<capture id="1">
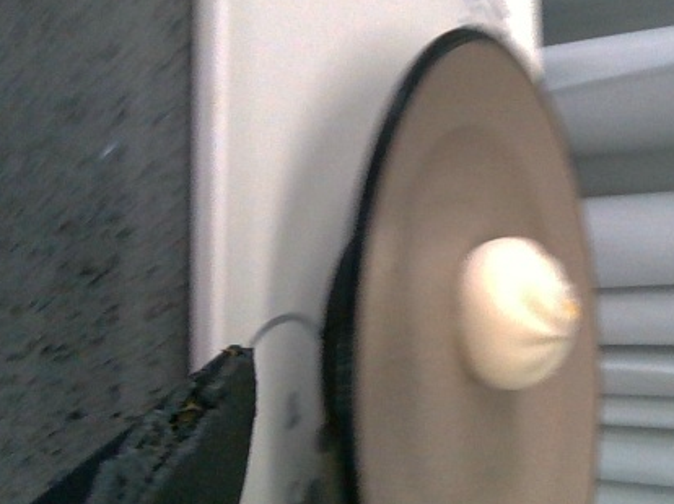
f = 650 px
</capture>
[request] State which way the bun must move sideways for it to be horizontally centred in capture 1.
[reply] left
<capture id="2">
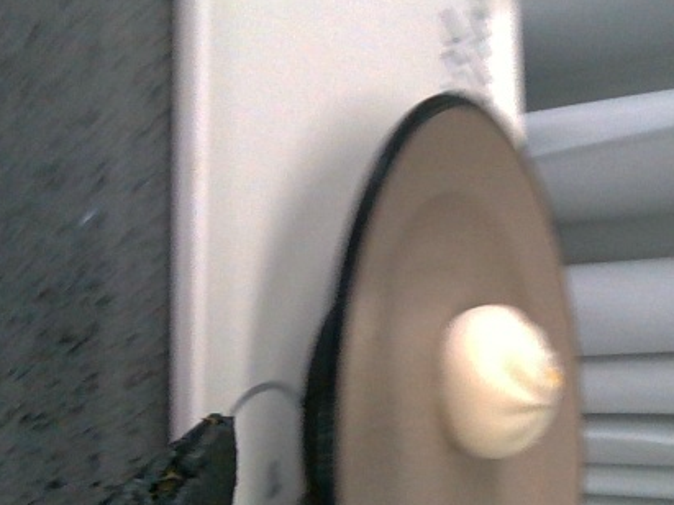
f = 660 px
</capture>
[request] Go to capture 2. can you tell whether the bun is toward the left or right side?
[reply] right
